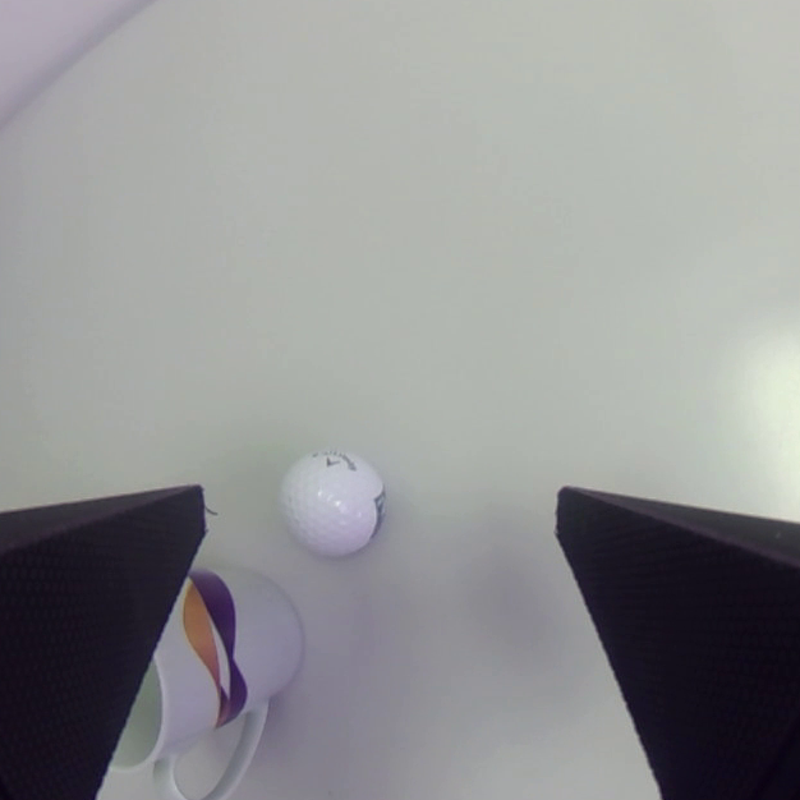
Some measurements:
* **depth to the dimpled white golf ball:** 21.6 centimeters
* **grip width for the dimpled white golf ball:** 4.1 centimeters
